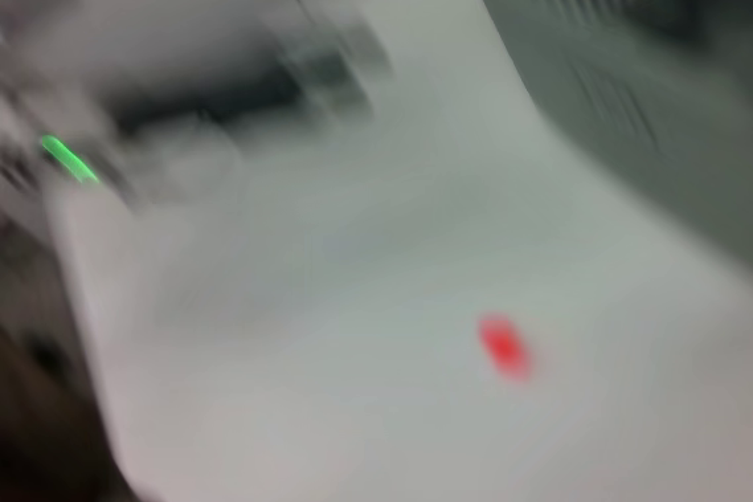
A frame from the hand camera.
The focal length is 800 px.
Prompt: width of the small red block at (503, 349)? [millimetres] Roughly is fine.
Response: 18 mm

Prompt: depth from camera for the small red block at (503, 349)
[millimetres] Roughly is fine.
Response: 406 mm

